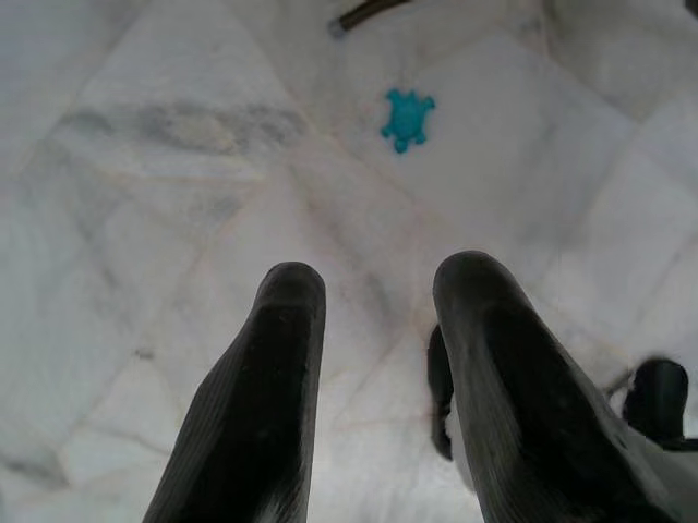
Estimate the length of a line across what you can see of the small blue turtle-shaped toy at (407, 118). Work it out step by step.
Real size ≈ 9.4 cm
Endpoints: (402, 153), (412, 91)
Size in the image = √((412 - 402)² + (153 - 91)²) = 63 px
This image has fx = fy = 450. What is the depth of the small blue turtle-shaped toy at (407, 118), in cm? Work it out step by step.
Depth = focal length · real size / size in the image = 450 · 9.4 / 63 = 67.1 cm
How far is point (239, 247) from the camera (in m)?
0.677
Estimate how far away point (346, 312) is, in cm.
66.0
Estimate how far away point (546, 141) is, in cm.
65.3
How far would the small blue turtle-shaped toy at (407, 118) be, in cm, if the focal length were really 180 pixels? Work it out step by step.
Depth = focal length · real size / size in the image = 180 · 9.4 / 63 = 26.9 cm
